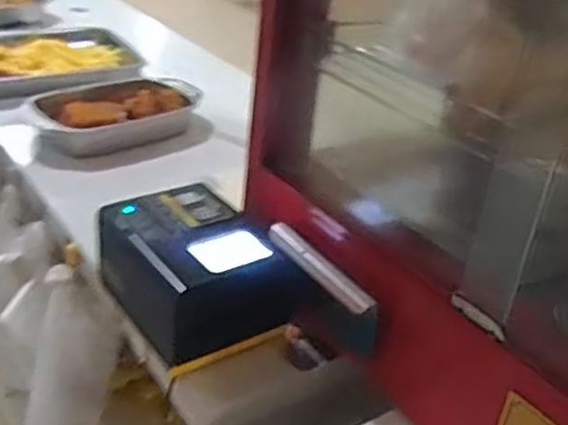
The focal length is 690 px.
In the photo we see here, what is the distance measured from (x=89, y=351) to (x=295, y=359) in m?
0.34

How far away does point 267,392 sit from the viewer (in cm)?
70.9

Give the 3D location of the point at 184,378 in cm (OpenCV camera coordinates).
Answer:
(-9.9, 16.4, 68.5)

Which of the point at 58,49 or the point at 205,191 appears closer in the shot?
the point at 205,191

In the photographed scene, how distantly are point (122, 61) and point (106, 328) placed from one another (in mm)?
742

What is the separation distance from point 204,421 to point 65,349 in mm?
338

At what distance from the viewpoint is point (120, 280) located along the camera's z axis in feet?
2.45

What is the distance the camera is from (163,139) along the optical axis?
1.20 metres

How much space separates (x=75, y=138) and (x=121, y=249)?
0.43 metres

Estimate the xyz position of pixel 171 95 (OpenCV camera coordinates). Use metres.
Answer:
(-0.210, -0.219, 1.266)

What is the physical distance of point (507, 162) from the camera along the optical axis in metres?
0.52

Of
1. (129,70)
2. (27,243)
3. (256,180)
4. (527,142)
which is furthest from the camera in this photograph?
(129,70)

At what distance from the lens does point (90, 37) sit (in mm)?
1606

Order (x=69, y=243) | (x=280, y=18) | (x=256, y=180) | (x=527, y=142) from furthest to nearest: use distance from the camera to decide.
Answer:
(x=69, y=243) > (x=256, y=180) > (x=280, y=18) > (x=527, y=142)

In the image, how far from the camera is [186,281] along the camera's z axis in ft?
2.08

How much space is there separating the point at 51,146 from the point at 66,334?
33.2 centimetres

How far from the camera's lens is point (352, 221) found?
744 mm

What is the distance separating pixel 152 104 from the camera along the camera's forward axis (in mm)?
1234

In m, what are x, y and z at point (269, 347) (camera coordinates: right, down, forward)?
(-0.015, 0.143, 0.732)

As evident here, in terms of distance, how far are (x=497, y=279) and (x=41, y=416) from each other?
67.1 cm

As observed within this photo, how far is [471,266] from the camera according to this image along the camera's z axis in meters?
0.55

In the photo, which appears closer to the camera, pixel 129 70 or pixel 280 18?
pixel 280 18

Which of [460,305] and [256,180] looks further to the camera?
[256,180]
